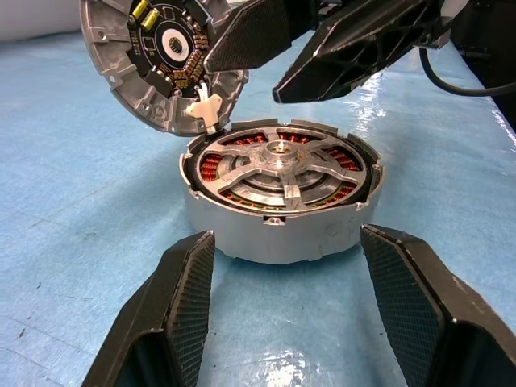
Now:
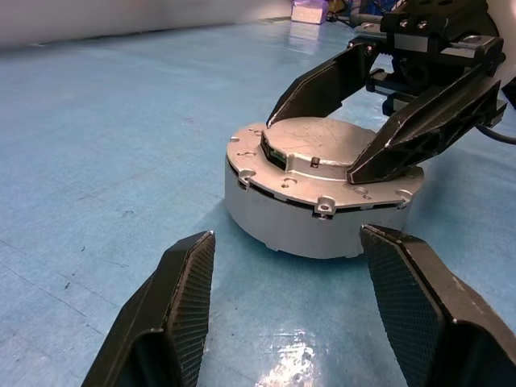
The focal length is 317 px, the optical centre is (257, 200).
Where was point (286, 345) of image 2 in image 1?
[274, 371]
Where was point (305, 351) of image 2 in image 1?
[295, 375]
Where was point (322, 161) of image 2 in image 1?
moved
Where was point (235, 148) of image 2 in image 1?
moved
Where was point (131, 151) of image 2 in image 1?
[90, 163]
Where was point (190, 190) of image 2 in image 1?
[157, 202]
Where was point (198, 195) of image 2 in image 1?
[166, 207]
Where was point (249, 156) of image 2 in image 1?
moved
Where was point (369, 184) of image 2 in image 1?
moved
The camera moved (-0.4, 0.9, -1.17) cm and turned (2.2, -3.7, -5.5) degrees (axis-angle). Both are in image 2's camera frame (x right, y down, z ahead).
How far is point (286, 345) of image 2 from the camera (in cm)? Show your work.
Match in image 1: (274, 371)
Lens distortion: small
Corrected for the turn = (274, 371) rotated by (-2.2, 3.7, 5.5) degrees = (278, 390)
Parallax in y = 390 − 345 = 45 px
Pixels from centre = 390 − 200 = 190 px
Depth = (focal length × move down − pixels from centre × move ahead) ÷ parallax = (317 × 0.9 − 190 × (-1.17)) ÷ 45 = (285.3 − (-222.3)) ÷ 45 = 507.6 ÷ 45 = 11.3 cm
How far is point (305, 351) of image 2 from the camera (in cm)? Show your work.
Match in image 1: (295, 375)
Lens distortion: small
Corrected for the turn = (295, 375) rotated by (-2.2, 3.7, 5.5) degrees = (299, 397)
Parallax in y = 397 − 351 = 46 px
Pixels from centre = 397 − 200 = 197 px
Depth = (focal length × move down − pixels from centre × move ahead) ÷ parallax = (317 × 0.9 − 197 × (-1.17)) ÷ 46 = (285.3 − (-230.49)) ÷ 46 = 515.79 ÷ 46 = 11.2 cm
